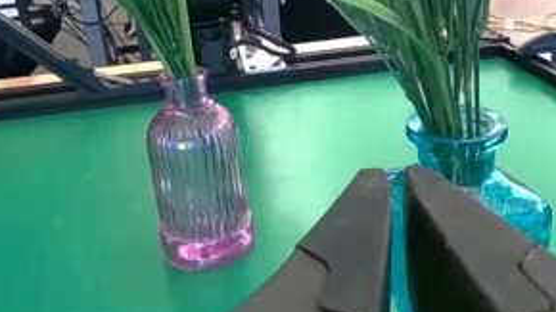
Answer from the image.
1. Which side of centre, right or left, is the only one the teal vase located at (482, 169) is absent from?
left
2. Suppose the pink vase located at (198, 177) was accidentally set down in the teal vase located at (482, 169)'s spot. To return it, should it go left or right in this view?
left
